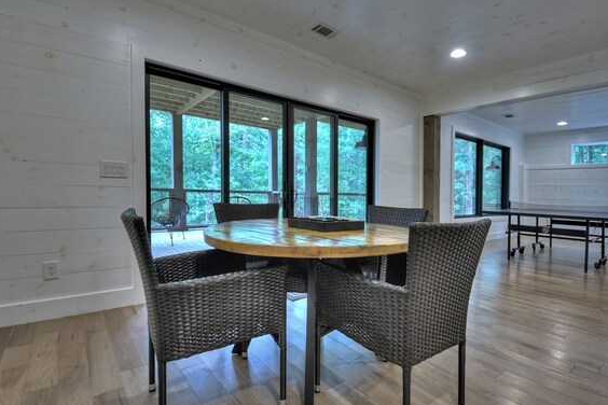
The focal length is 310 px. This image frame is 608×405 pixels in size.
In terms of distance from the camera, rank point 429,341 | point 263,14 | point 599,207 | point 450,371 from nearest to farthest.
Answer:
point 429,341
point 450,371
point 263,14
point 599,207

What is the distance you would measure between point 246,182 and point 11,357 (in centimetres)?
220

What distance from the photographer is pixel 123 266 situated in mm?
2547

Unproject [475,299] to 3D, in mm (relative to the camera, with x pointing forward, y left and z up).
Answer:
(2783, -1527, -862)

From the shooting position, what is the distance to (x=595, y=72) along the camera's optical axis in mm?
3352

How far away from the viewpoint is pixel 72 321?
226 centimetres

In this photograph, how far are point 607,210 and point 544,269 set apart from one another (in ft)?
8.77

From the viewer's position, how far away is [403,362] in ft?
3.69

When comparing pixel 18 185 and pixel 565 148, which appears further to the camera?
pixel 565 148

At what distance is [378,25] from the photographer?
2.98m

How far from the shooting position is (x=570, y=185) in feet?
22.4

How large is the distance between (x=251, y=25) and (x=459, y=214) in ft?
16.2

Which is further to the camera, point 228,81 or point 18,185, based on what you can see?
point 228,81

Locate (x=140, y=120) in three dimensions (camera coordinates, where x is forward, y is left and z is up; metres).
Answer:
(2.56, 1.32, 0.67)

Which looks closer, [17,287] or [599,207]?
[17,287]

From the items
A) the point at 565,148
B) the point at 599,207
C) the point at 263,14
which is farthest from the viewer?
the point at 565,148

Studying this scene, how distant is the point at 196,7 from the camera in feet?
9.12

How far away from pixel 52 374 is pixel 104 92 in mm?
1890

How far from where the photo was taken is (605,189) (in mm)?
6342

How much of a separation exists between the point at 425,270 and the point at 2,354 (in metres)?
2.29

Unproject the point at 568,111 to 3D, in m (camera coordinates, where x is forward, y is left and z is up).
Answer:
(5.49, -4.75, 1.64)

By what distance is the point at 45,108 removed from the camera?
7.30 feet

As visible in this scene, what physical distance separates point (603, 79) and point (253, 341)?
14.4 feet
